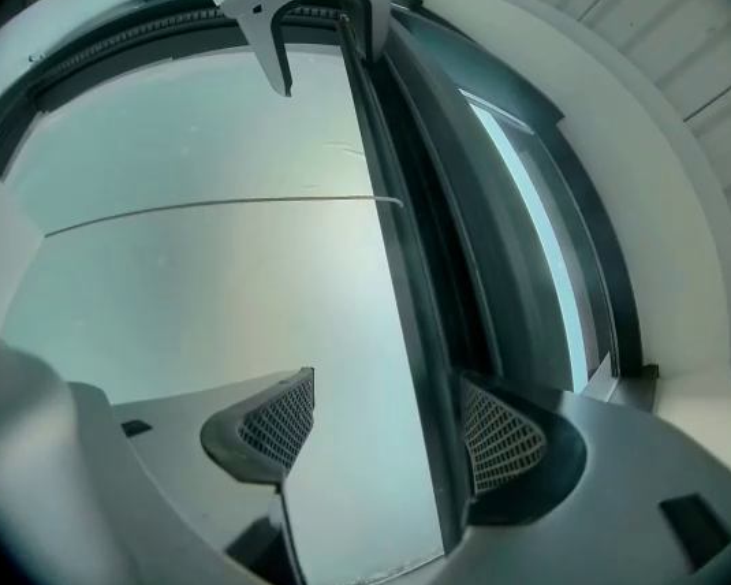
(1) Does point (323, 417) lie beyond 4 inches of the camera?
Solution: Yes
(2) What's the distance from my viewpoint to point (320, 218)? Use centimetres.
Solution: 18.1 centimetres
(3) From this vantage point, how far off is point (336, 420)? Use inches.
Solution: 6.0 inches
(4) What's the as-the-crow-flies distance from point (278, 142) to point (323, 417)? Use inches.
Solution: 10.5 inches
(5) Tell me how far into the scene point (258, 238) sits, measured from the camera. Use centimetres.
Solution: 16.2 centimetres
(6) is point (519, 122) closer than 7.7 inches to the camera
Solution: No
